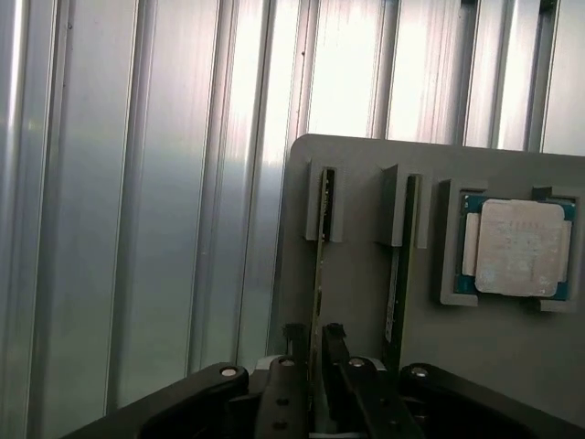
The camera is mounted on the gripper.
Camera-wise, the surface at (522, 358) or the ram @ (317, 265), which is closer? the ram @ (317, 265)
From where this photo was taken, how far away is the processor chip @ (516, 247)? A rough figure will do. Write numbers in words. sixteen centimetres
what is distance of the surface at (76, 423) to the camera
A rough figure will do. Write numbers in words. eighteen centimetres
